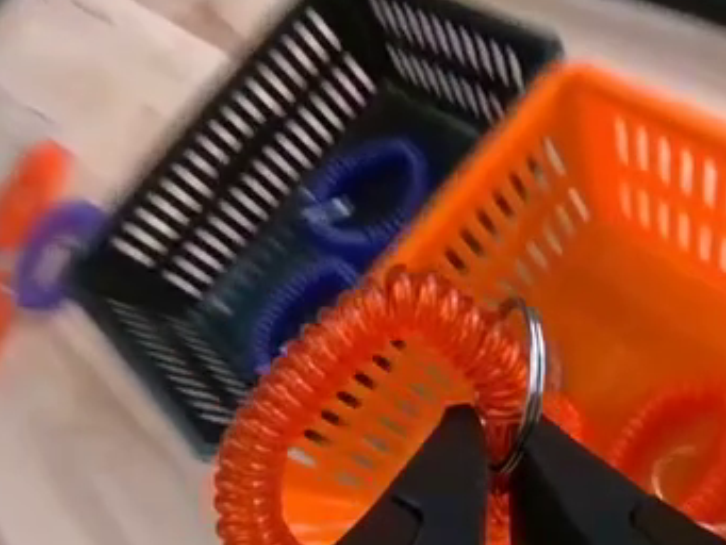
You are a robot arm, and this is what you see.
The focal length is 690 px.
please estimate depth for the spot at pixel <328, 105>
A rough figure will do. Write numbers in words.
Two hundred eighty-two millimetres

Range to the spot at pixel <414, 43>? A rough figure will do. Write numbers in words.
Two hundred fifty-seven millimetres

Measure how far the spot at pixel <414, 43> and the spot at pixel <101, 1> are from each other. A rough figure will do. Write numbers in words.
Two hundred seventy-two millimetres

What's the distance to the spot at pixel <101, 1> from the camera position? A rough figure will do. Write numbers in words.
Four hundred forty-eight millimetres

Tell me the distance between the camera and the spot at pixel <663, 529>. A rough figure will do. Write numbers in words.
Sixty-three millimetres

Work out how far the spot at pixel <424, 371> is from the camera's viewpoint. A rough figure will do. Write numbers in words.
Two hundred three millimetres

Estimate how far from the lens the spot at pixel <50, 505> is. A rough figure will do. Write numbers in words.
Two hundred eighty-five millimetres

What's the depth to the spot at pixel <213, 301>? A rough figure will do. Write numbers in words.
Two hundred eighty-four millimetres

